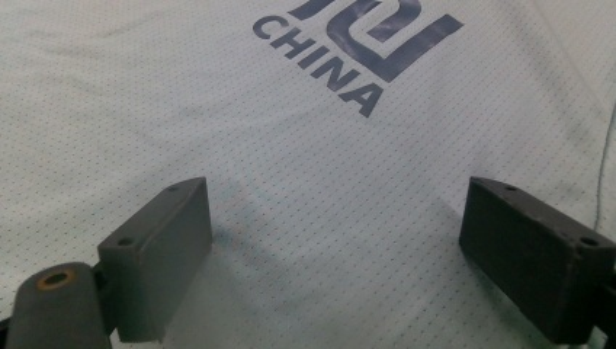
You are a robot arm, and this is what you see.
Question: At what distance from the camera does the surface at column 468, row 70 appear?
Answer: From the lens, the surface at column 468, row 70 is about 167 mm away.

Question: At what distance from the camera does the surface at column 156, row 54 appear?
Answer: From the lens, the surface at column 156, row 54 is about 182 mm away.

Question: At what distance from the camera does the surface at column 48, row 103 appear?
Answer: From the lens, the surface at column 48, row 103 is about 165 mm away.

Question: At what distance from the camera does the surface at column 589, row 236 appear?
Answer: From the lens, the surface at column 589, row 236 is about 67 mm away.

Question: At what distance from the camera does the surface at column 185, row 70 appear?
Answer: From the lens, the surface at column 185, row 70 is about 176 mm away.

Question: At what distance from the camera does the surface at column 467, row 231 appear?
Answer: From the lens, the surface at column 467, row 231 is about 98 mm away.

